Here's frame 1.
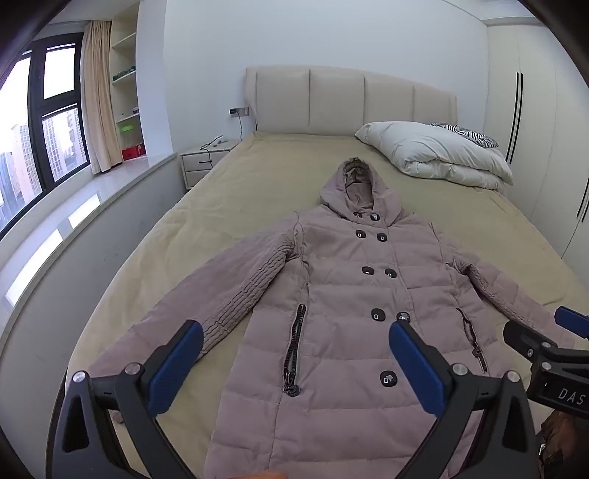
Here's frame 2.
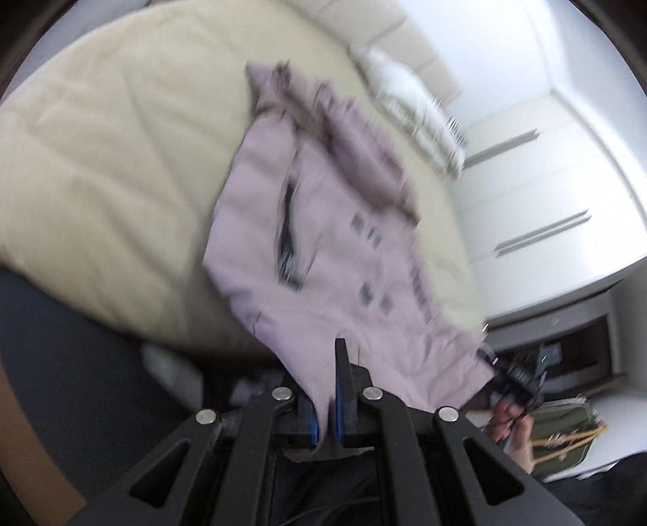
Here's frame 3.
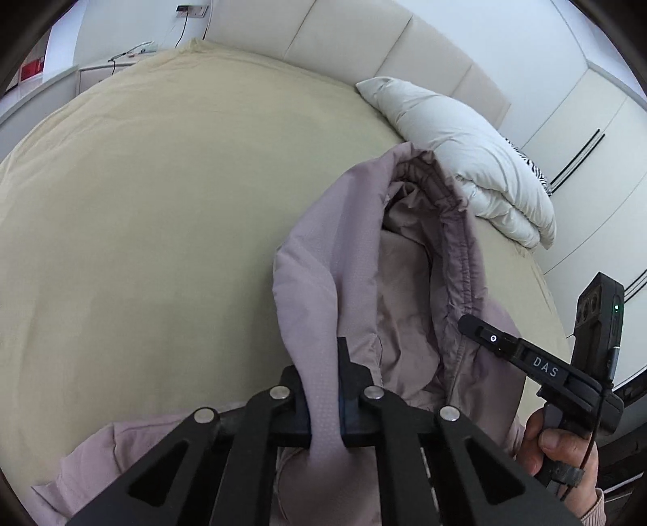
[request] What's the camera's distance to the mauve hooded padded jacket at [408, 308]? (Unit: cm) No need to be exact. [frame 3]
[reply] About 21 centimetres
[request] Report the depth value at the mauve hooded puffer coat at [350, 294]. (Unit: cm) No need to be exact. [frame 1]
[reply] About 38 centimetres
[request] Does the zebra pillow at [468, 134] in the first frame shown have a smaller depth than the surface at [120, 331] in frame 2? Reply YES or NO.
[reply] NO
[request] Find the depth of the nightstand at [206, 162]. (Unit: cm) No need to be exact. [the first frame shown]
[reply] About 167 centimetres
